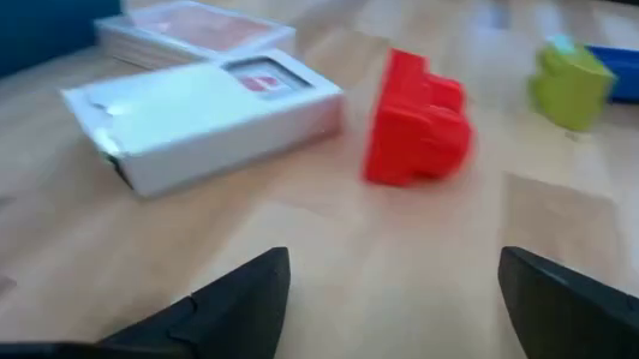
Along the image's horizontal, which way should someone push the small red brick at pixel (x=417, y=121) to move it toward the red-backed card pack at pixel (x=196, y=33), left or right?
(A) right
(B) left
(B) left
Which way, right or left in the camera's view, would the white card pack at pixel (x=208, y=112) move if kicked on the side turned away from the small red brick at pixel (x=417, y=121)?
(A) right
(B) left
(A) right
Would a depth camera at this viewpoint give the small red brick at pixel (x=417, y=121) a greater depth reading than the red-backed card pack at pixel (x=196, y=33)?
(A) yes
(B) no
(B) no
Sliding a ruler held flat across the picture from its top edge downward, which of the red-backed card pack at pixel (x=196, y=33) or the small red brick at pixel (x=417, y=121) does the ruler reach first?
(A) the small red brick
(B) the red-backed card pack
(B) the red-backed card pack
